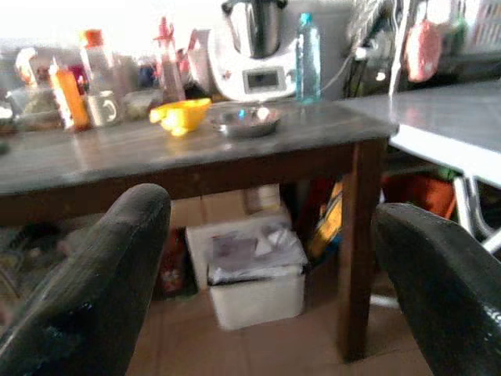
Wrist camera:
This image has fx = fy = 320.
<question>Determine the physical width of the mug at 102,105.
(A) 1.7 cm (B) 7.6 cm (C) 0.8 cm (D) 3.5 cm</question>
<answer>B</answer>
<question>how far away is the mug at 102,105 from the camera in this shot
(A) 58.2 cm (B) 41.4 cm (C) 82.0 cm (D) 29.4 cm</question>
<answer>C</answer>
